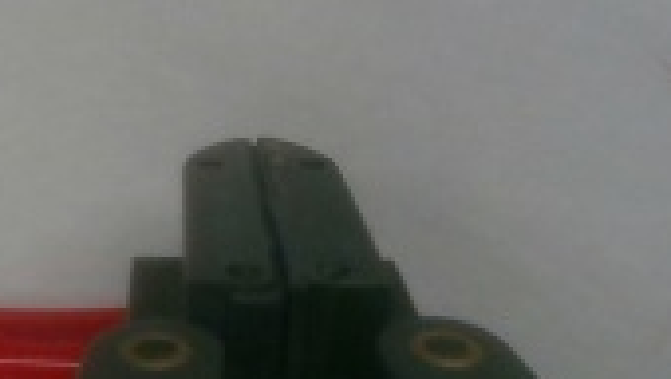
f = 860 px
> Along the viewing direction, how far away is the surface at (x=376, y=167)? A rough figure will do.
132mm
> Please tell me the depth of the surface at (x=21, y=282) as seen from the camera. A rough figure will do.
115mm
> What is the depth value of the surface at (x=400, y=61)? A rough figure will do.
139mm
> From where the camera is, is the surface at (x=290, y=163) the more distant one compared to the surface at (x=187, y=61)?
Nope
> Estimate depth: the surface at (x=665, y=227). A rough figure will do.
138mm
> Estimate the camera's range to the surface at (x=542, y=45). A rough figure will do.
145mm
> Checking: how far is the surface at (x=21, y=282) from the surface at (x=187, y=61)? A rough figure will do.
43mm
